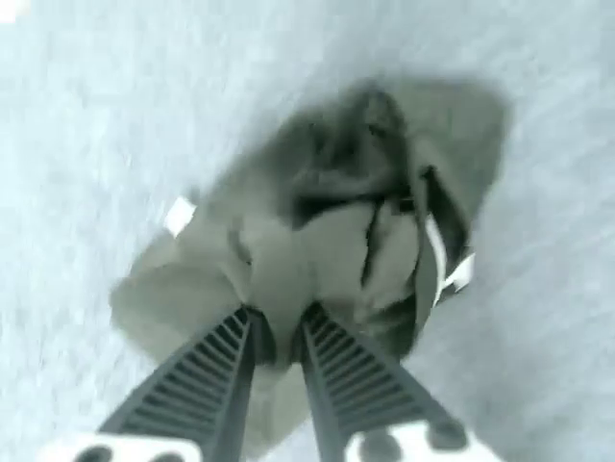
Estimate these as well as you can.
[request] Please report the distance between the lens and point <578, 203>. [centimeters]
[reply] 25.4 centimeters.
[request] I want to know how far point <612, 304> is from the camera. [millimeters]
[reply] 251 millimeters.
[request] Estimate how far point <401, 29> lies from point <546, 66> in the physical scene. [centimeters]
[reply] 8.8 centimeters.
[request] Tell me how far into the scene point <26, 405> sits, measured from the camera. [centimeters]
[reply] 31.4 centimeters.
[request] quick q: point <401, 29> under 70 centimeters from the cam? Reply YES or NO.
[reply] YES.
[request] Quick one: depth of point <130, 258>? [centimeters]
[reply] 30.1 centimeters.
